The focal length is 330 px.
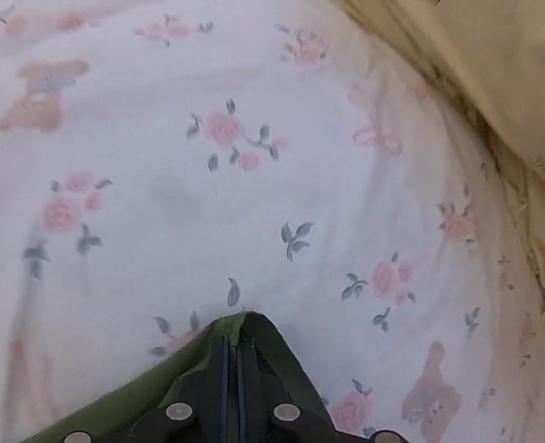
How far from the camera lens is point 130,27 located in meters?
0.177

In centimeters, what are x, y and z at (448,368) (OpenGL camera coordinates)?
(11.6, -8.7, -17.0)

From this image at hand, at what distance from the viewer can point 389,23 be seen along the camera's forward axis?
24.4 cm

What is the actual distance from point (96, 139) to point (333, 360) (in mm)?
166

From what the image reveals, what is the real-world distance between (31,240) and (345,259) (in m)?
0.159

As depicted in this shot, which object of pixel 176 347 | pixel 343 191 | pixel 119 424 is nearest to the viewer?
pixel 119 424

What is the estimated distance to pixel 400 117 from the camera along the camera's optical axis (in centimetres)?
21.5

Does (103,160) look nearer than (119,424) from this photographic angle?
No

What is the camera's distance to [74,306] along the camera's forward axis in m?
0.124

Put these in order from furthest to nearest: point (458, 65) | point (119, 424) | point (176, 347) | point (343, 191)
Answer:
1. point (458, 65)
2. point (343, 191)
3. point (176, 347)
4. point (119, 424)

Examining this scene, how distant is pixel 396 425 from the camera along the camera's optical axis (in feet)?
0.489

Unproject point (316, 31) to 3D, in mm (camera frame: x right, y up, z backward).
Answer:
(38, 148, -222)

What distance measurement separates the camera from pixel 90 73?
15.9 cm

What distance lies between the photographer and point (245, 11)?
8.25 inches

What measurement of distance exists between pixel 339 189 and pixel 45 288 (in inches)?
6.27

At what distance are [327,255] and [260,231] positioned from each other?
37 mm

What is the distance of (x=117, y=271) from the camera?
0.134m

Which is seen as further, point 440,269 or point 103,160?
point 440,269

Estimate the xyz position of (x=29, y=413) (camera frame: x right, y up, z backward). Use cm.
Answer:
(-11.2, -8.7, -10.1)

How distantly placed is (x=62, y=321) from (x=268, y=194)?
0.118 m

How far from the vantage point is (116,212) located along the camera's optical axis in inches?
5.57

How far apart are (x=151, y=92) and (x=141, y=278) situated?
0.104 m

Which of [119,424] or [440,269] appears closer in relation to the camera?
[119,424]
